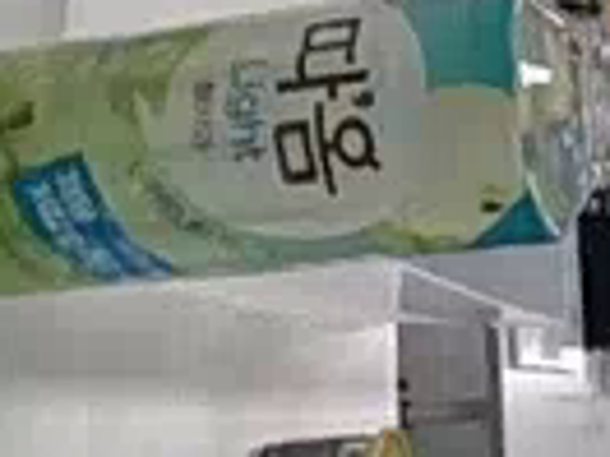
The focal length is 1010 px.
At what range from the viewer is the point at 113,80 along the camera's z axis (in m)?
0.21

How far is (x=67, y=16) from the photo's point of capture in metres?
0.30

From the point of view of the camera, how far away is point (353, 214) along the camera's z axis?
0.20m

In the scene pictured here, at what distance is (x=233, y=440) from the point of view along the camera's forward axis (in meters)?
0.37

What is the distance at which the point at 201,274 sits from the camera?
0.738 feet

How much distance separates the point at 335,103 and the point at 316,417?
0.851 feet

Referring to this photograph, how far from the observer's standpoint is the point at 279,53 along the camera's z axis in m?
0.20

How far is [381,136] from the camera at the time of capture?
0.616 feet

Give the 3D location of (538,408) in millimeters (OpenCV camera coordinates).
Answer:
(279, 217, 1195)

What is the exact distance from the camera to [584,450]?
140.5cm

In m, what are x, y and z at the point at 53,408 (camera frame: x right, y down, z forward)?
(-0.062, 0.046, 0.291)

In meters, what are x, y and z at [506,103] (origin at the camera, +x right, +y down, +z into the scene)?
(0.036, -0.022, 0.179)

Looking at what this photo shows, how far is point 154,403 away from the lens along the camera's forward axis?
331mm
